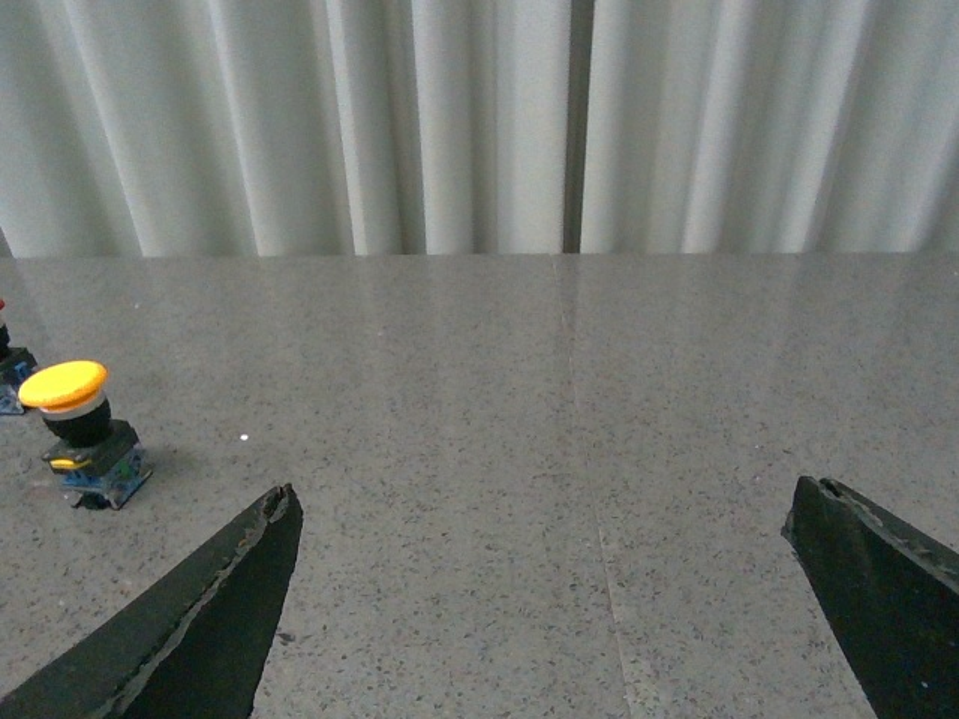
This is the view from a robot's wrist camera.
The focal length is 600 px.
[request] Before grasping the yellow button @ (57, 388), should you move the gripper right? Return a boolean.
[reply] False
[request] Compute the distance along the gripper's forward axis from the finger tips to the yellow button @ (57, 388). In cm, please. Roughly is fine. Just the number.
[reply] 17
